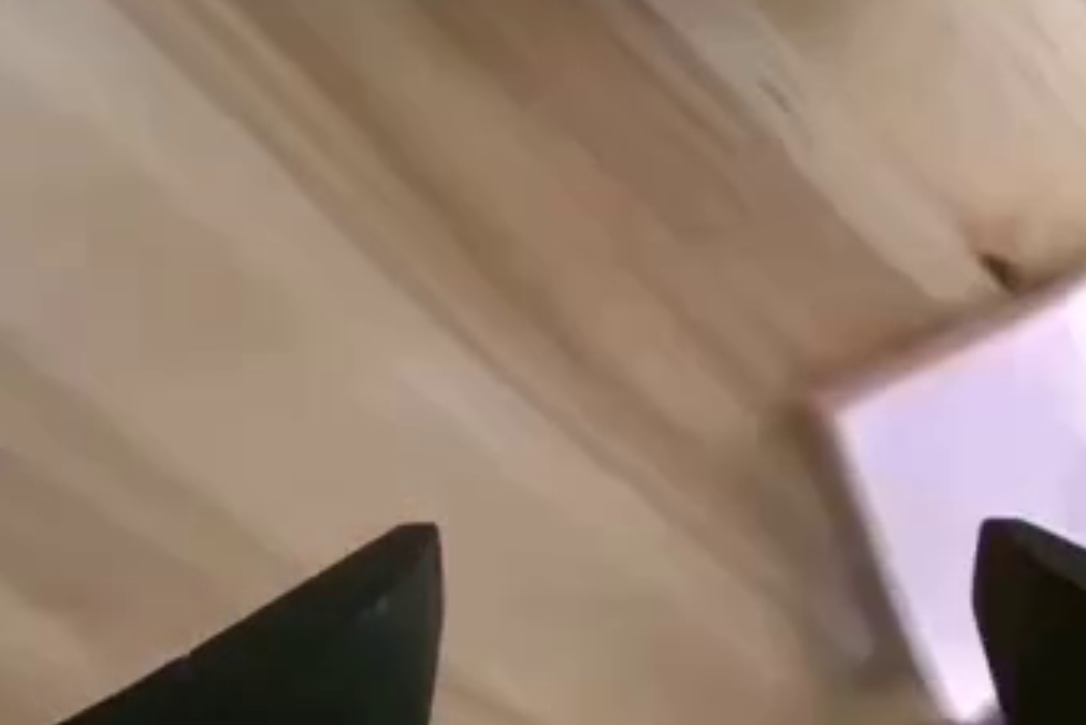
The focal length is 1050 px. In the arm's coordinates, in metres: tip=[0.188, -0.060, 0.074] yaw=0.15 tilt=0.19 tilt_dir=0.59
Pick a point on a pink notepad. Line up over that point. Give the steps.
Pink notepad: at (1029, 420)
Where the gripper would land: (600, 351)
Error right in the image ≈ 0.090 m
Error up in the image ≈ -0.020 m
Image right, in the arm's axes = (cos(yaw), sin(yaw)) = (cos(0.15), sin(0.15)) = (0.989, 0.149)
Image up, in the arm's axes = (-sin(yaw), cos(yaw)) = (-0.149, 0.989)
Move = error right × image right + error up × image up = 0.090 × (0.989, 0.149) + (-0.020) × (-0.149, 0.989) = (0.092, -0.006) m
Goal = tip + move = (0.188, -0.060) + (0.092, -0.006) = (0.280, -0.066) m
Distance to move = √(0.092² + (-0.006)²) = 0.092 m
Lined up to begin with (within 0.02 m)? 0.092 ≥ 0.02, so no
